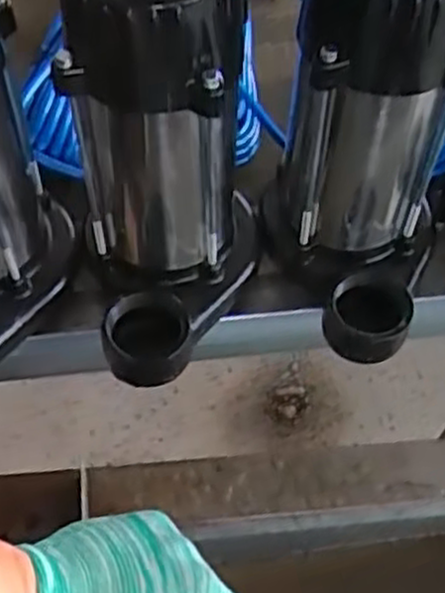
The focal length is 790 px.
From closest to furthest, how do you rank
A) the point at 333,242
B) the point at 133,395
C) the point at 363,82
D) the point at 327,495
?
the point at 363,82 < the point at 327,495 < the point at 333,242 < the point at 133,395

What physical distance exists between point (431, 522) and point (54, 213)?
342 millimetres

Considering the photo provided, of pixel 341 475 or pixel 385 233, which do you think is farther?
pixel 385 233

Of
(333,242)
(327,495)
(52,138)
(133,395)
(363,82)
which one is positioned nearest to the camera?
(363,82)

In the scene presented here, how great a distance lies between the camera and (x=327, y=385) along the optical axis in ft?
4.73

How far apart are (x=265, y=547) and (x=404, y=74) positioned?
12.30 inches

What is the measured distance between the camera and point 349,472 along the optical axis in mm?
497

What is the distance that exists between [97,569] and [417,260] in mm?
310

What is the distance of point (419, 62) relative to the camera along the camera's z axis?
0.40 m

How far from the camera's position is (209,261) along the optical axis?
519 mm

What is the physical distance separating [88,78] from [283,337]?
0.24 m

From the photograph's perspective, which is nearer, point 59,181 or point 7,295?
point 7,295

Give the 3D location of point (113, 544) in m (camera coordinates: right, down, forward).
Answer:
(-0.053, 0.121, 0.380)

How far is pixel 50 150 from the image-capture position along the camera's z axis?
58.0 cm

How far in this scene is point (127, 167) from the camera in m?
0.51

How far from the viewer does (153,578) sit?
0.36 metres

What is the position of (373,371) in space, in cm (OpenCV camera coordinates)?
(27.9, 13.9, 144.7)

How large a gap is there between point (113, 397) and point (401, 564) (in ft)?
2.84

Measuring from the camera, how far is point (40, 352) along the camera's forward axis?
1.806 feet

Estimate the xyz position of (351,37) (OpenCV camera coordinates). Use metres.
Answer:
(0.066, -0.132, 0.412)

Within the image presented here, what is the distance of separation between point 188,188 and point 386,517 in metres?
0.25

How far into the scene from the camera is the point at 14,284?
1.686ft

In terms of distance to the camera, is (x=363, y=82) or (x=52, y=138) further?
(x=52, y=138)
